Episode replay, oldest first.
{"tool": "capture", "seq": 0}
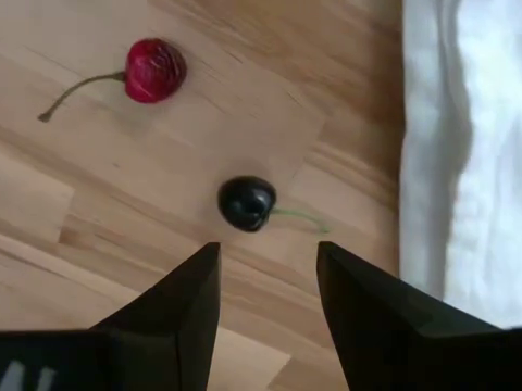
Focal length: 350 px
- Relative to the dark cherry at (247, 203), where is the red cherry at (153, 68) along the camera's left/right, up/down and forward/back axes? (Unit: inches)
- 1.3 inches to the left / 1.9 inches up / 0.7 inches back
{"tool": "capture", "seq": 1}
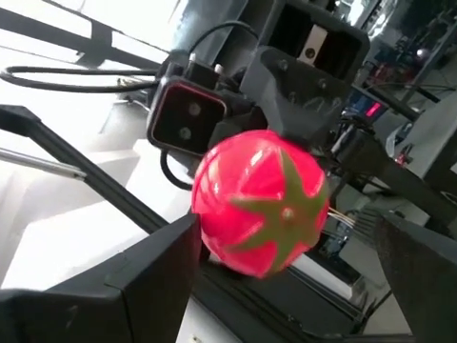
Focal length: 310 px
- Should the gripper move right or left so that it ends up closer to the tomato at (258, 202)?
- Left
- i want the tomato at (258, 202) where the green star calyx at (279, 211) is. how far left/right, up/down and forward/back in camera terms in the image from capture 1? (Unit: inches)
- 0.3 inches to the right / 0.1 inches down / 0.0 inches forward
